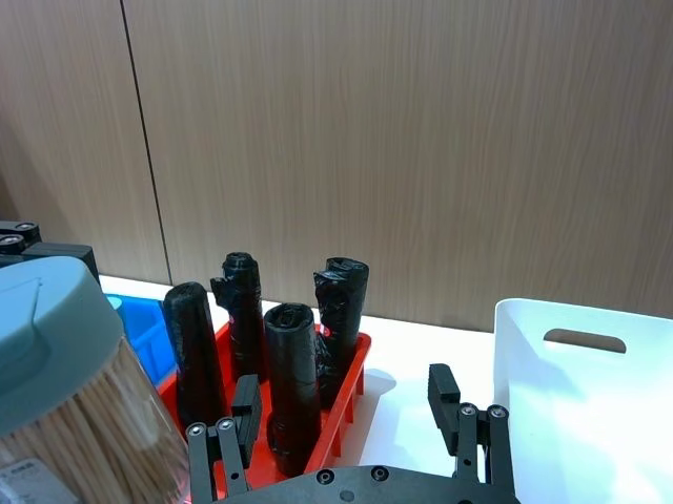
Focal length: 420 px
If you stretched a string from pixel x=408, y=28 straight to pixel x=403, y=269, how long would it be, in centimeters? 31.6 centimeters
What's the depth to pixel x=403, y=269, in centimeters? 61.0 centimeters
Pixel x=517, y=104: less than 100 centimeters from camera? yes
